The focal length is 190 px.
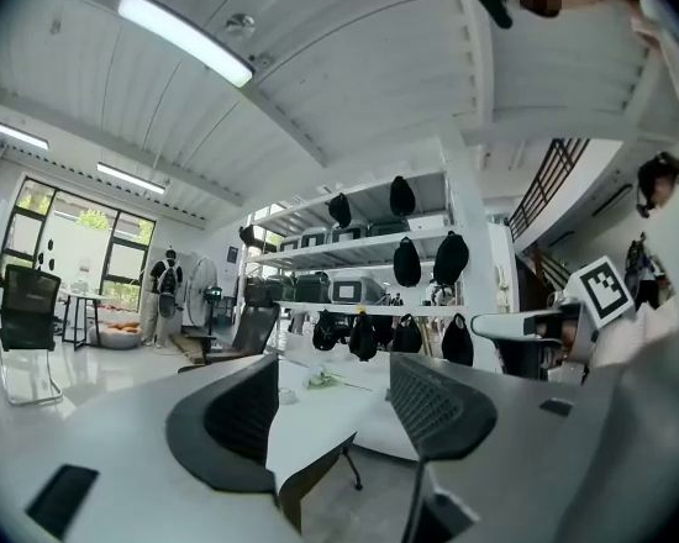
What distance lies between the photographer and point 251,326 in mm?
1341

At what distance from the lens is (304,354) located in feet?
4.23

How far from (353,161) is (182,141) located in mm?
2305

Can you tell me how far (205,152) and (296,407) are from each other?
10.066 ft

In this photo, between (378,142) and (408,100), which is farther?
(378,142)

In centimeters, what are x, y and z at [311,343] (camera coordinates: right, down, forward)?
(-25.6, 67.8, 167.0)

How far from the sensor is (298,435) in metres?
0.41

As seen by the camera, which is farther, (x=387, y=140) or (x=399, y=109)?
(x=387, y=140)

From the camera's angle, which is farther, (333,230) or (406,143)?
(406,143)

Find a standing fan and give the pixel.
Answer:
(199, 283)

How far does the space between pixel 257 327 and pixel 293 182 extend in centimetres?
216.5

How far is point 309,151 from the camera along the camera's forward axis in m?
1.93

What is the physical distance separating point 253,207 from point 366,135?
227.4cm

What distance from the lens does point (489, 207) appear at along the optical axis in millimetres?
3297

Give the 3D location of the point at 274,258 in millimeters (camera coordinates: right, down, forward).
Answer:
(-569, -113, 1578)

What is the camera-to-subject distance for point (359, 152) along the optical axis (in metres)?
2.02

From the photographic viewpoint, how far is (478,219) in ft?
3.93

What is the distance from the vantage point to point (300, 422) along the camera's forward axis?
472 mm
